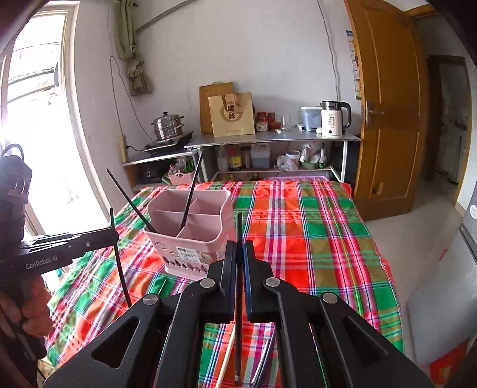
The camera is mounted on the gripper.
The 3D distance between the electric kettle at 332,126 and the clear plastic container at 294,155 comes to 48.1 centimetres.
